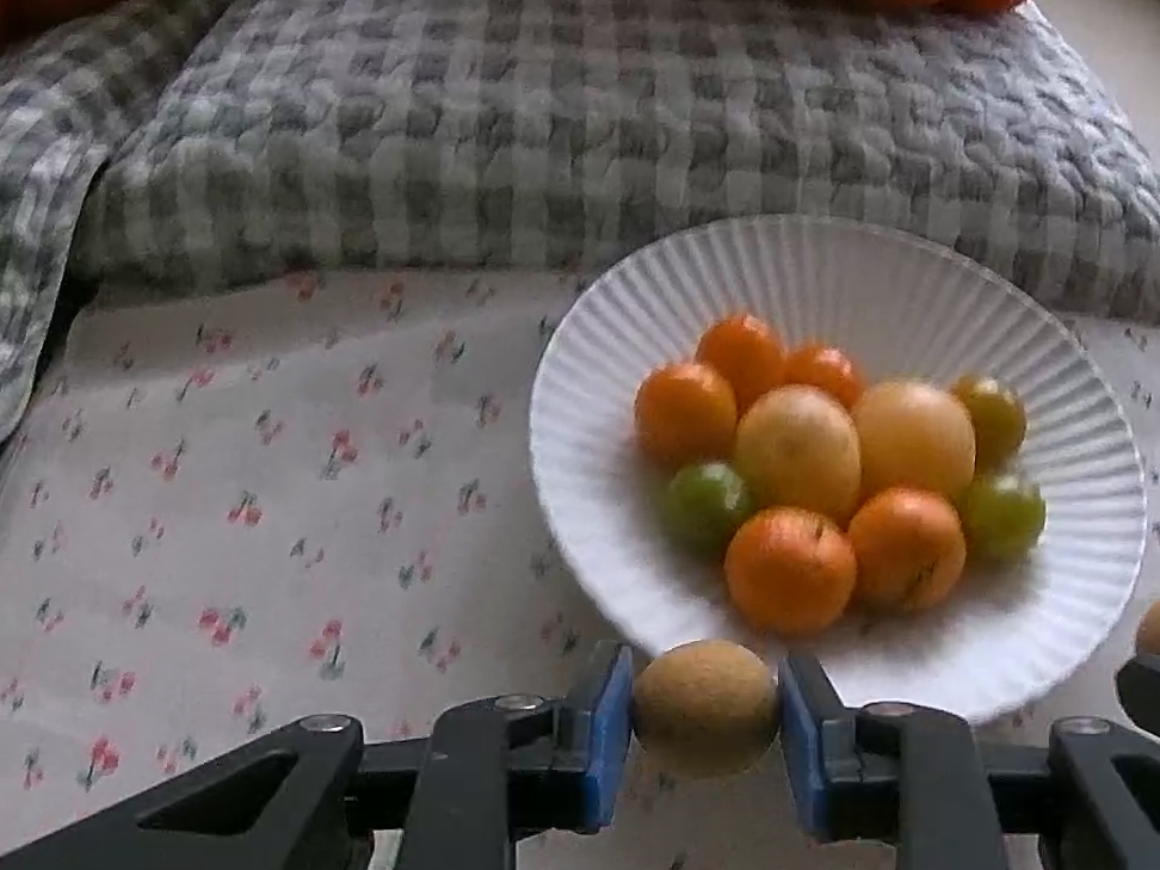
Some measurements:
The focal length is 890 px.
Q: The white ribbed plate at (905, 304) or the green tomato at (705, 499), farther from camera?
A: Between the green tomato at (705, 499) and the white ribbed plate at (905, 304), the one that lies farther from the camera is the white ribbed plate.
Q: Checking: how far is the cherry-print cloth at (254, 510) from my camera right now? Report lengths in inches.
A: The depth of the cherry-print cloth at (254, 510) is 11.6 in.
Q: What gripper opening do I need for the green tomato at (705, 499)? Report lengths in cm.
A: In reality, the green tomato at (705, 499) is 2.5 cm wide.
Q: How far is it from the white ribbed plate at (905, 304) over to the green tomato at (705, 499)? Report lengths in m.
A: The vector from the white ribbed plate at (905, 304) to the green tomato at (705, 499) has a length of 0.137 m.
